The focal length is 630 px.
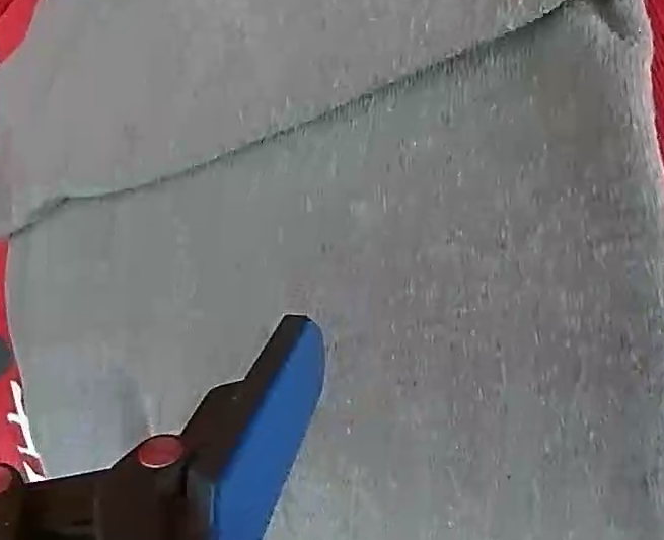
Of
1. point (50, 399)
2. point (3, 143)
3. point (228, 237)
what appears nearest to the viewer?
point (228, 237)

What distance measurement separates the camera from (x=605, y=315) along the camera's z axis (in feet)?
0.535

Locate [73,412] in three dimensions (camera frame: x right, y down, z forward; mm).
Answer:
(-146, 82, 319)

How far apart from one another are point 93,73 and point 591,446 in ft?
1.022

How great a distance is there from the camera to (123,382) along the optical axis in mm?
290

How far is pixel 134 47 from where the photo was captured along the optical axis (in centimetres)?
29.9

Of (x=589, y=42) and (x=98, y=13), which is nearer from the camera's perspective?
(x=589, y=42)

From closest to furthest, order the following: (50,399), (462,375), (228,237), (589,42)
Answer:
(589,42), (462,375), (228,237), (50,399)

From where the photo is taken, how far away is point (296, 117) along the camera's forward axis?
23.3cm

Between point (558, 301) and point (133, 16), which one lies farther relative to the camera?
point (133, 16)

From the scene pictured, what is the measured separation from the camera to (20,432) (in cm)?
39.2

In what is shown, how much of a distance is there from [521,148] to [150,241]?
7.42 inches

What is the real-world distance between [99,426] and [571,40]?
0.928 feet

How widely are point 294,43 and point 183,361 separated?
14.3 cm

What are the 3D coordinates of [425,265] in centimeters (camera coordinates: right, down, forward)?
(3.1, -0.1, 20.4)

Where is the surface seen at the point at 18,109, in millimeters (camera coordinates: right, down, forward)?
(-232, -100, 399)

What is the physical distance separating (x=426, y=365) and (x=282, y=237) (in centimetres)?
7.7

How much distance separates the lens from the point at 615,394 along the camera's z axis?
0.527 feet

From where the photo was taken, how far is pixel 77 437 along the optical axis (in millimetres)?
322

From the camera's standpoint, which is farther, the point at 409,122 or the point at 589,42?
the point at 409,122

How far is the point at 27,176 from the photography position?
1.230 ft

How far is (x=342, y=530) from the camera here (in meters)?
0.227

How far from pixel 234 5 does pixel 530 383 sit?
0.193 m
